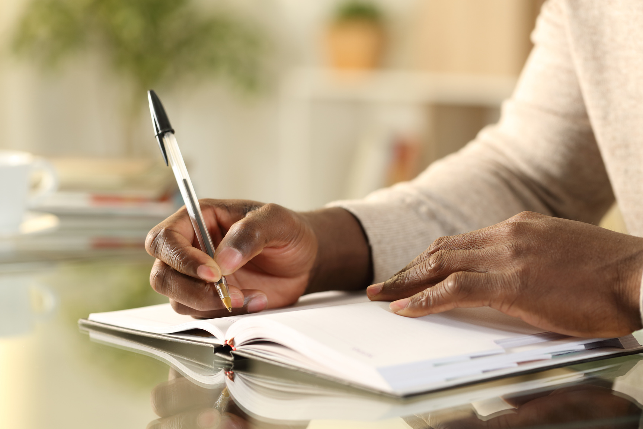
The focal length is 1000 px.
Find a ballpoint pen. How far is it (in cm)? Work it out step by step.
Pixel: (184, 184)
Endpoints: (149, 92), (230, 310)
Size in the image = √((230 - 149)² + (310 - 92)²) = 233 px
Actual size ≈ 14.3 cm
Distance from the camera = focal length × actual size / size in the image = 1000 × 14.3 / 233 = 61.4 cm
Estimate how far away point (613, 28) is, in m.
0.775
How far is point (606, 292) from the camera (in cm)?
53.1
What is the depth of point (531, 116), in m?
0.846
